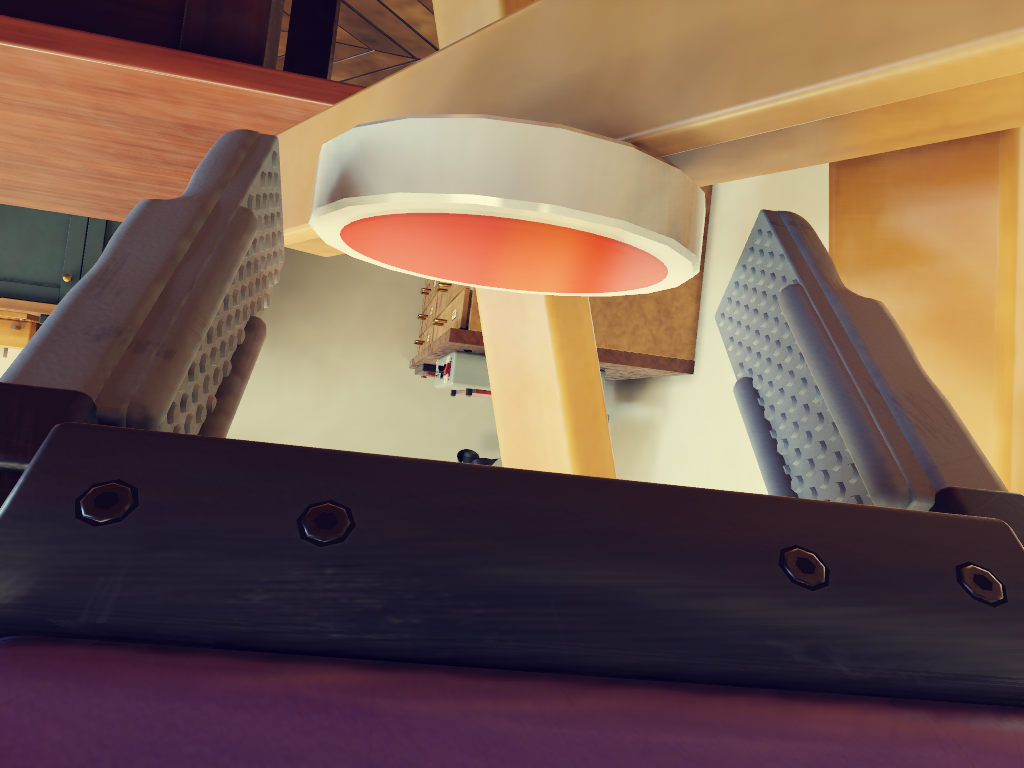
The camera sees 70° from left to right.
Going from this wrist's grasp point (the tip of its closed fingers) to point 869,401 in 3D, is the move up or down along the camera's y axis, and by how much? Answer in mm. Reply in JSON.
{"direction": "down", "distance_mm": 34}

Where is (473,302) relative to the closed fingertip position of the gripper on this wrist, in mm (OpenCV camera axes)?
(-95, -167, 1612)

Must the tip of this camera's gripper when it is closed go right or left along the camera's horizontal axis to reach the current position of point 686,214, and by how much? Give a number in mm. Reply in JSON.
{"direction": "right", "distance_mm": 34}

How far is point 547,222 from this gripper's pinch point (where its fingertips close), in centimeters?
1.7

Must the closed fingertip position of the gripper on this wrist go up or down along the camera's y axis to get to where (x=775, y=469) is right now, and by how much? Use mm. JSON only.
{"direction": "down", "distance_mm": 46}

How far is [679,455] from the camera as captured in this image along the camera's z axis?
1900mm

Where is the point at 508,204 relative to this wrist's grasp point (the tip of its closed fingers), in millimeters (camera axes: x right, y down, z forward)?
(-2, 0, -23)

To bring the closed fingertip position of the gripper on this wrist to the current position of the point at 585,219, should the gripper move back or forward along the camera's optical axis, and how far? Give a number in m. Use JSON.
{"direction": "back", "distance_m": 0.020}

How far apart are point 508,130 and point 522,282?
0.071m

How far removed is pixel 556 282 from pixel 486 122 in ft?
0.224

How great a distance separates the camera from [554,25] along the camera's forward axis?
15.3 centimetres

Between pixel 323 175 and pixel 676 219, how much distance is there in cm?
7.1

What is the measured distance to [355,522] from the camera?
0.062 m

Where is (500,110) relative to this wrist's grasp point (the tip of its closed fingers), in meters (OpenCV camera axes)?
(-0.004, -0.031, 0.014)

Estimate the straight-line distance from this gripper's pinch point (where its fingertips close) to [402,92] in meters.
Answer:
0.075

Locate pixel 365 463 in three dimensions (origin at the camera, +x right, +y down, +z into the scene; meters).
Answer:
(-0.014, 0.007, 0.067)

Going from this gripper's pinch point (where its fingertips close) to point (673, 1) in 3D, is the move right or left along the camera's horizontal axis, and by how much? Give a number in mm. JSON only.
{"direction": "right", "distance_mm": 28}

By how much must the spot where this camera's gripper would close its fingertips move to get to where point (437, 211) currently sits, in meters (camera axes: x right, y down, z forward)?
(-0.015, -0.001, -0.015)

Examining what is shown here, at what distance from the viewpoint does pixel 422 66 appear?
0.629 ft

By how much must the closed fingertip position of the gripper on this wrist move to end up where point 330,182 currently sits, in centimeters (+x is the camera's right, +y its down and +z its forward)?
(-3.7, -0.9, -0.6)
